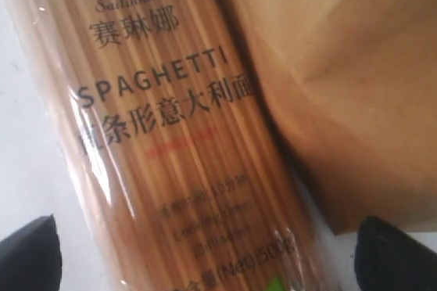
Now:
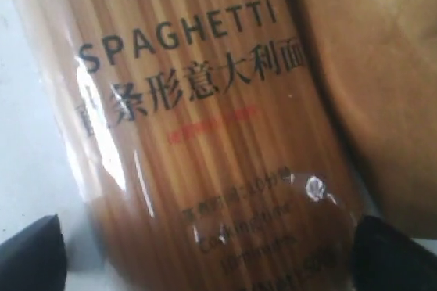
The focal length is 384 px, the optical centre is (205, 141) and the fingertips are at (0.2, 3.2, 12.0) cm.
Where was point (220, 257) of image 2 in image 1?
[190, 245]
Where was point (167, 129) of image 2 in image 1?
[146, 148]
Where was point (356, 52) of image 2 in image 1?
[278, 87]
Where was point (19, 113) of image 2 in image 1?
[29, 139]
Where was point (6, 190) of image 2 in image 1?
[19, 199]
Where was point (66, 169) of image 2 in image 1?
[66, 182]
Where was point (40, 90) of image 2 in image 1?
[46, 121]
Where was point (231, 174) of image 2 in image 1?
[196, 181]
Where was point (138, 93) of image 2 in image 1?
[123, 122]
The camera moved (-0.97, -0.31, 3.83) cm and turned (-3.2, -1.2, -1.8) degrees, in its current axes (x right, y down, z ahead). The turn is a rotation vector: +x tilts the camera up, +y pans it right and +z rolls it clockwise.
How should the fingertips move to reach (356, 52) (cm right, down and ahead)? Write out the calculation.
Same point in image 1: (278, 87)
Lens distortion: small
Corrected for the turn = (278, 87) rotated by (3.2, 1.2, 1.8) degrees = (289, 67)
Shift in x = 289 - 356 = -67 px
Pixels from centre = 289 - 205 = 84 px
Depth = (focal length · move right - pixels from centre · move ahead) / shift = (384 · (-0.97) - 84 · 3.83) / (-67) = (-372.48 - 321.72) / (-67) = -694.2 / (-67) = 10.4 cm
Right of the camera = (x - centre x) · depth / focal length = (356 - 205) · 10.4 / 384 = 4.1 cm
Down from the camera = (y - centre y) · depth / focal length = (52 - 141) · 10.4 / 384 = -2.4 cm
From the fingertips = (right, down, depth) - fingertips = (4.1, -2.4, 10.4) - (0.2, 3.2, 12.0) = (3.9, -5.6, -1.6) cm
Between the fingers? no
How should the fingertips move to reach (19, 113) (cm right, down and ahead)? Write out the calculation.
Same point in image 1: (29, 139)
Lens distortion: small
Corrected for the turn = (29, 139) rotated by (3.2, 1.2, 1.8) degrees = (39, 112)
Shift in x = 39 - 19 = 20 px
Pixels from centre = 39 - 205 = -166 px
Depth = (focal length · move right - pixels from centre · move ahead) / shift = (384 · (-0.97) - (-166) · 3.83) / 20 = (-372.48 - (-635.78)) / 20 = 263.3 / 20 = 13.2 cm
Right of the camera = (x - centre x) · depth / focal length = (19 - 205) · 13.2 / 384 = -6.4 cm
Down from the camera = (y - centre y) · depth / focal length = (113 - 141) · 13.2 / 384 = -1.0 cm
From the fingertips = (right, down, depth) - fingertips = (-6.4, -1.0, 13.2) - (0.2, 3.2, 12.0) = (-6.6, -4.2, 1.2) cm
Between the fingers? no
